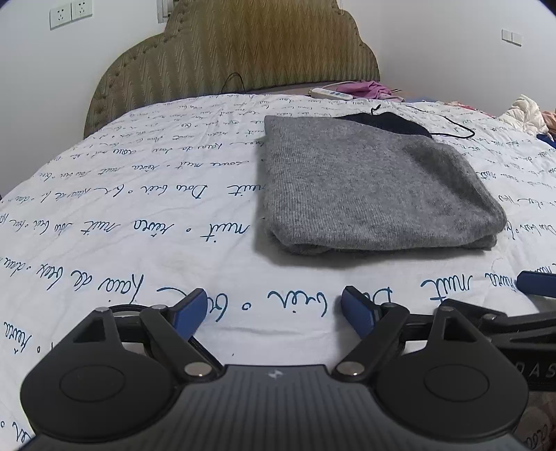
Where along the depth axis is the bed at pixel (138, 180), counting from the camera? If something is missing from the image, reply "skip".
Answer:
About 28 cm
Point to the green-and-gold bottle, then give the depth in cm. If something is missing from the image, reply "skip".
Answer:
skip
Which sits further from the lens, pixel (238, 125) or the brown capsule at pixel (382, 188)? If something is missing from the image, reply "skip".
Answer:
skip
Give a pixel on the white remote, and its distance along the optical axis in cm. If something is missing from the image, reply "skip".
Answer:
(330, 93), 92 cm
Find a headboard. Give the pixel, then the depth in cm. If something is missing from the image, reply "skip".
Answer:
(236, 52), 97 cm
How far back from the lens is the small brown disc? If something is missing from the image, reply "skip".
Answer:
skip
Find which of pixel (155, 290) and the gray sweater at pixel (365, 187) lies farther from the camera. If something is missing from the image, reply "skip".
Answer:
The gray sweater at pixel (365, 187)
